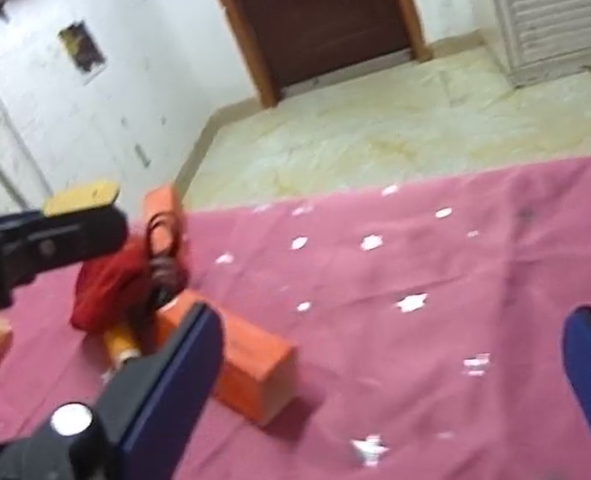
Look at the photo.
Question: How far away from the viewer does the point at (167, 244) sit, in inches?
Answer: About 13.1 inches.

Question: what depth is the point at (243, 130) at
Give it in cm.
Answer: About 265.4 centimetres.

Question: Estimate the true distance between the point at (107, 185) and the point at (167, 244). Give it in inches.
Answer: About 35.1 inches.

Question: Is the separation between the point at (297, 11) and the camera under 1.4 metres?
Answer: No.

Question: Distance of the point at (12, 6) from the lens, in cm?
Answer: About 143.0 centimetres.

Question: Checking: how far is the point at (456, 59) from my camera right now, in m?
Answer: About 2.342 metres.

